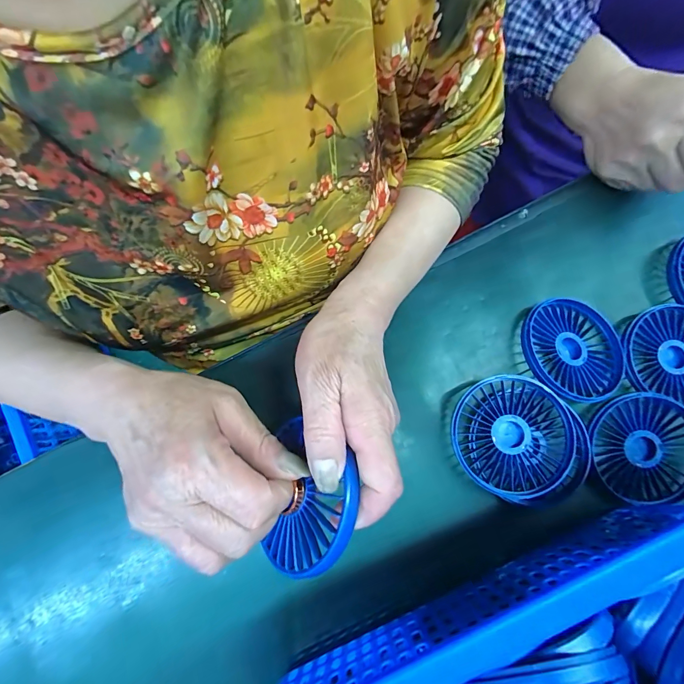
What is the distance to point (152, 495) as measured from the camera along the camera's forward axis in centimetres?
16.5

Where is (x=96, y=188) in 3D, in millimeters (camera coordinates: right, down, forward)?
(-114, -71, 163)

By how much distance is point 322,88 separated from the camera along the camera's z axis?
16.2 centimetres

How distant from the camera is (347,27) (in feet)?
0.474

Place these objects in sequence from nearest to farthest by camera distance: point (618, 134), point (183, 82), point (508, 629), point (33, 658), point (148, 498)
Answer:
point (183, 82) → point (148, 498) → point (508, 629) → point (33, 658) → point (618, 134)

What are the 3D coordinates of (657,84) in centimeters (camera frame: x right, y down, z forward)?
(25.2, -20.6, 28.0)

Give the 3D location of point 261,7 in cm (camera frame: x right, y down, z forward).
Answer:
(-3.1, -12.7, 13.3)

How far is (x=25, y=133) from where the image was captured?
141 millimetres

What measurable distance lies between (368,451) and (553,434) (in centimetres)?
17.7

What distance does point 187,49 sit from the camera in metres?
0.134

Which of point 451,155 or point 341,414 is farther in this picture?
point 451,155

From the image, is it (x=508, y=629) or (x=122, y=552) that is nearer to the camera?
(x=508, y=629)

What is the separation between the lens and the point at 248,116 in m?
0.157

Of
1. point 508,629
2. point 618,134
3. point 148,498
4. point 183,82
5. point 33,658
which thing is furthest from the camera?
point 618,134

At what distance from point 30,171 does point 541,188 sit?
0.561m

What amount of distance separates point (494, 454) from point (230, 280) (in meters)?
0.232

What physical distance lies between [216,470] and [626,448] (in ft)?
1.034

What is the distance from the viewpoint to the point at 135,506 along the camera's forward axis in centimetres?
17.1

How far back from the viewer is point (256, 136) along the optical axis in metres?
0.164

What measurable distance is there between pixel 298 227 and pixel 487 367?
20.2 cm

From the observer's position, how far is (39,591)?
0.248m

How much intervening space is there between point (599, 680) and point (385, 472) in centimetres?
14.6
